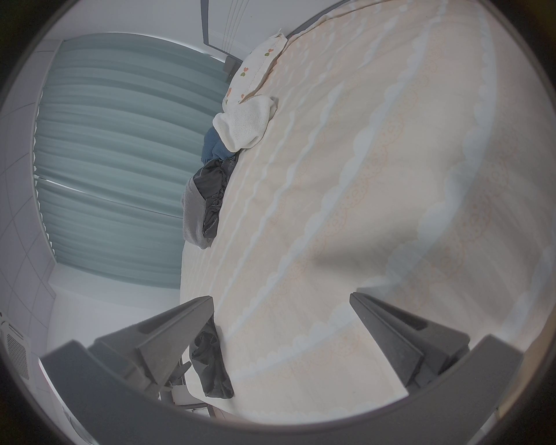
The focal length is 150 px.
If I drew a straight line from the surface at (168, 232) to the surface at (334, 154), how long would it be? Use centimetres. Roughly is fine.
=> Looks like 215 centimetres.
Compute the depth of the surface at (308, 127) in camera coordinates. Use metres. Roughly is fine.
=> I'd estimate 0.17 metres.
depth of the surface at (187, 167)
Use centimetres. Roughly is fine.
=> It's roughly 136 centimetres from the lens.
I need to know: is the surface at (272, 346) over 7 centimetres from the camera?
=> Yes
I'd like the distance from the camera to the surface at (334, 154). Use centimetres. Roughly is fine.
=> It's 13 centimetres away.
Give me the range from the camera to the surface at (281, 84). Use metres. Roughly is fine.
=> 0.30 metres, roughly.
